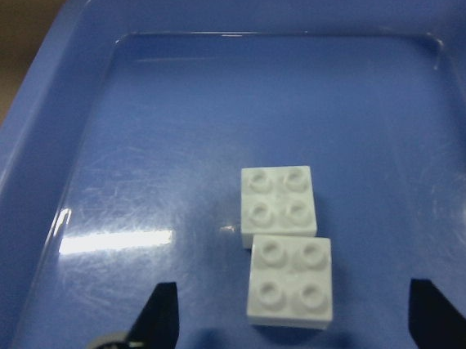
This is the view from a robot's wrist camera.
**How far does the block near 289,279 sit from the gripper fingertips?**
0.013 meters

